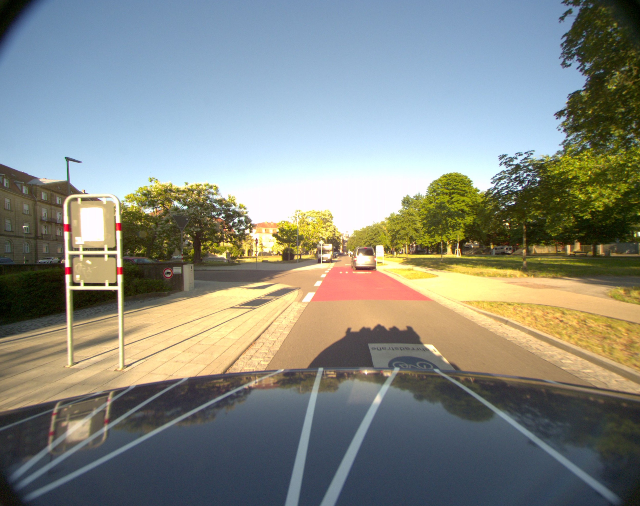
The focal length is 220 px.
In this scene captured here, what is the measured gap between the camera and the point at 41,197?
50.2 metres

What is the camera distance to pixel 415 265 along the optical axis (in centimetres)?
2239

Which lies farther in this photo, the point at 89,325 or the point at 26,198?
the point at 26,198

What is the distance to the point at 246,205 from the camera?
1136 inches

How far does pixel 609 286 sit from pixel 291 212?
38.7 metres

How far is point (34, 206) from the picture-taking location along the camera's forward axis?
48.9 metres

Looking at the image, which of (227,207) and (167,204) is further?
(167,204)

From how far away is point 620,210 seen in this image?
71.1ft

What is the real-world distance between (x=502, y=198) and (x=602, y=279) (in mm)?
5119

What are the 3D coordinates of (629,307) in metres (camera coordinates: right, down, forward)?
(7.64, 1.30, 5.57)

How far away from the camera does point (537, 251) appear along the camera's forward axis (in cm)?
5574

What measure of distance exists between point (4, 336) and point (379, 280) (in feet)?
40.6

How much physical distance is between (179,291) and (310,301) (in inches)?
199

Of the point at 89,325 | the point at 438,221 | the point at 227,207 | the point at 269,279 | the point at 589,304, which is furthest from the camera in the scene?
the point at 227,207

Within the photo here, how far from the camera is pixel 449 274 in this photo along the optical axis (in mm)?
13998

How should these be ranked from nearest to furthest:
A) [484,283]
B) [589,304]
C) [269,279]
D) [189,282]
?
[589,304] → [189,282] → [484,283] → [269,279]

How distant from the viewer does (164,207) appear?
26753mm

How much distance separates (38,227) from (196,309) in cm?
7333

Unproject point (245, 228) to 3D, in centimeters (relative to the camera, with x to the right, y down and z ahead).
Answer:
(-1004, -355, 2962)

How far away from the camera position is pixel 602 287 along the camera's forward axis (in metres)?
7.99

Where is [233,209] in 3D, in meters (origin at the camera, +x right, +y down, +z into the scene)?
(-10.45, -5.50, 26.84)

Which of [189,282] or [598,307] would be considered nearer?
[598,307]

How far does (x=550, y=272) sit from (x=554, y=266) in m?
5.65
